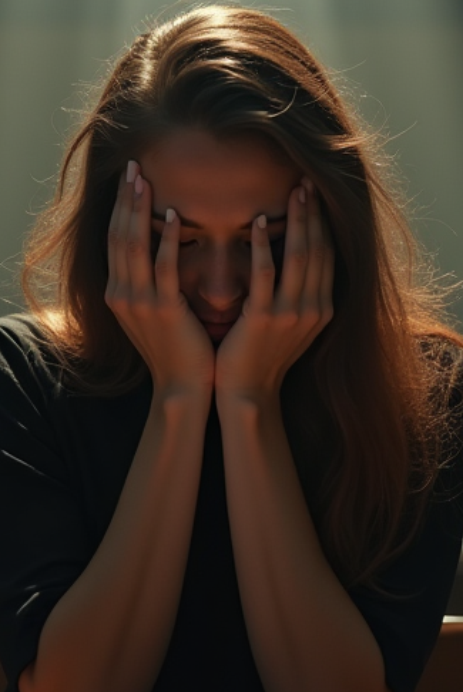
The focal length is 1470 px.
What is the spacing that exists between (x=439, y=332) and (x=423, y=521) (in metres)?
0.23

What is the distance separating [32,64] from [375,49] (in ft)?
8.09

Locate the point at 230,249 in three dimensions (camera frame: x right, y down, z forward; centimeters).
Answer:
(0, -9, 132)

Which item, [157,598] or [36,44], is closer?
[157,598]

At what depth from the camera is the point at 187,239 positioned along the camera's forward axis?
1.32 metres

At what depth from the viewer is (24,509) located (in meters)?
1.24

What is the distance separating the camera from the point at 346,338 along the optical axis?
53.6 inches

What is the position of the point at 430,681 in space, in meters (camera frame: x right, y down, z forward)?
(0.20, 0.34, 1.52)

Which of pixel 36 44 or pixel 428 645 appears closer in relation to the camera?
pixel 428 645

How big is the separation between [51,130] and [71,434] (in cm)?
940

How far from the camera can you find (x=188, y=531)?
122 centimetres

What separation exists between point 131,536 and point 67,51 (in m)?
9.49

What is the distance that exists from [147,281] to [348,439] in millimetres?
224

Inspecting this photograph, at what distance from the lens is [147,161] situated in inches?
51.7

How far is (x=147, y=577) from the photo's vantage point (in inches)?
47.0

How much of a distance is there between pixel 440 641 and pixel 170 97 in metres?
0.63

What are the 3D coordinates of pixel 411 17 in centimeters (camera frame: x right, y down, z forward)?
(129, -235, 1039)

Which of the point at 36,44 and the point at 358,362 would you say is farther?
the point at 36,44

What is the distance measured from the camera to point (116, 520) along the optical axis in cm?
122

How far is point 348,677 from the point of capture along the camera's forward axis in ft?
3.89

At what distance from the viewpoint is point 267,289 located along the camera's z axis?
4.18 ft
